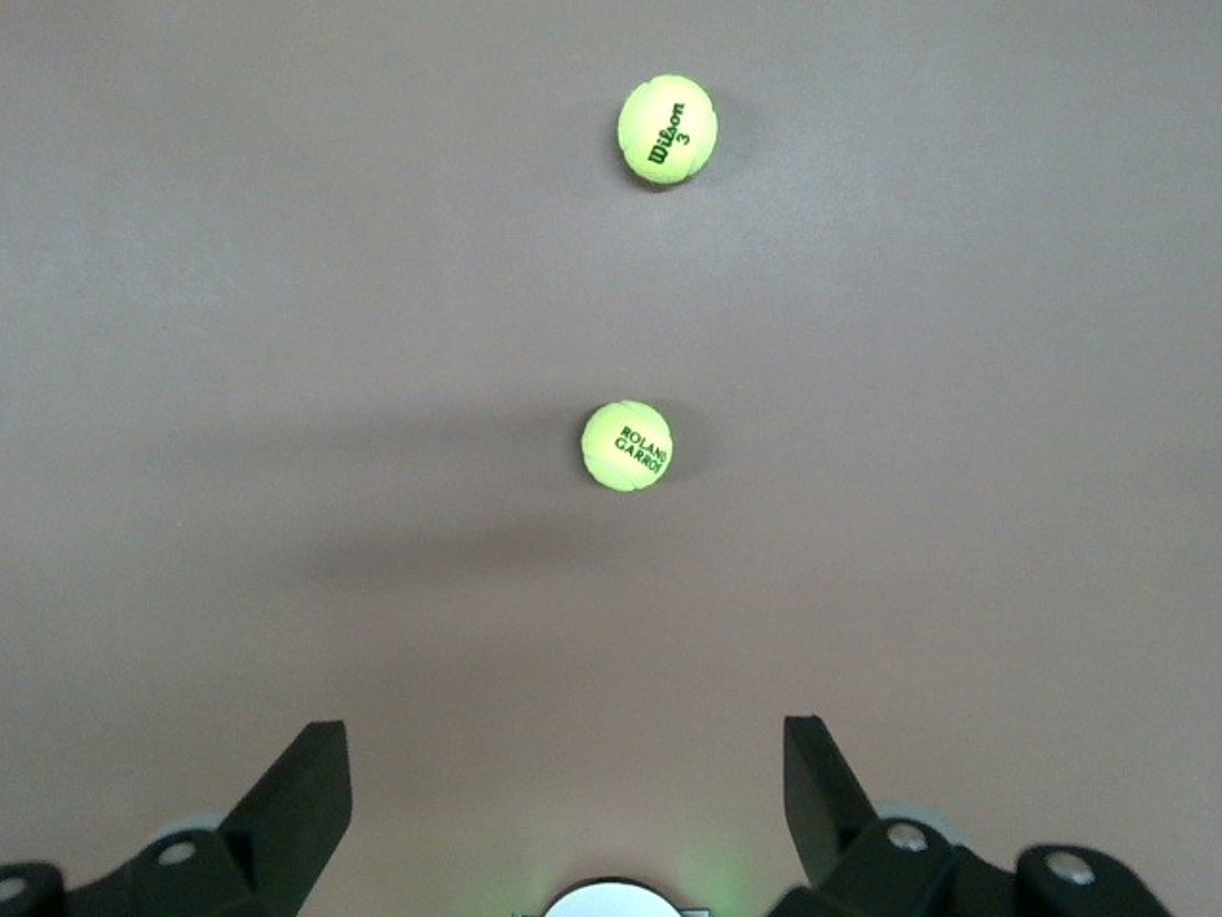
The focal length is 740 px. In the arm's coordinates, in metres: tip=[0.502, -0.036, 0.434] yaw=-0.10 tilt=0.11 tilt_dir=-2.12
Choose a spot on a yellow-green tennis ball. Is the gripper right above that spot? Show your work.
Yellow-green tennis ball: at (669, 119)
Spot straight below the gripper: (619, 430)
Offset right in the image ≈ 0.035 m
Offset up in the image ≈ 0.211 m
Image right, in the arm's axes = (cos(yaw), sin(yaw)) = (cos(-0.10), sin(-0.10)) = (0.995, -0.100)
Image up, in the arm's axes = (-sin(yaw), cos(yaw)) = (0.100, 0.995)
Move = offset right × image right + offset up × image up = 0.035 × (0.995, -0.100) + 0.211 × (0.100, 0.995) = (0.056, 0.206) m
Goal = tip + move = (0.502, -0.036) + (0.056, 0.206) = (0.558, 0.170) m
Distance to move = √(0.056² + 0.206²) = 0.213 m
Lined up (within 0.02 m)? 0.213 ≥ 0.02, so no
